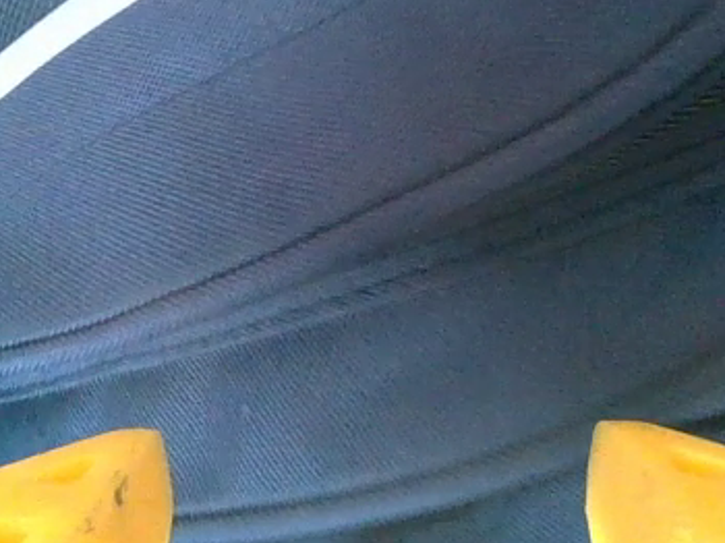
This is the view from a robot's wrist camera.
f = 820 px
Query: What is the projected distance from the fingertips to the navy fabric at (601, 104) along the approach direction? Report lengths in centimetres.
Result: 3.9 centimetres
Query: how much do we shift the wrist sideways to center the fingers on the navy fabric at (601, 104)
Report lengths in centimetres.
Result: right 3.2 centimetres
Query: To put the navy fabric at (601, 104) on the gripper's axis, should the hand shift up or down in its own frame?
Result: up
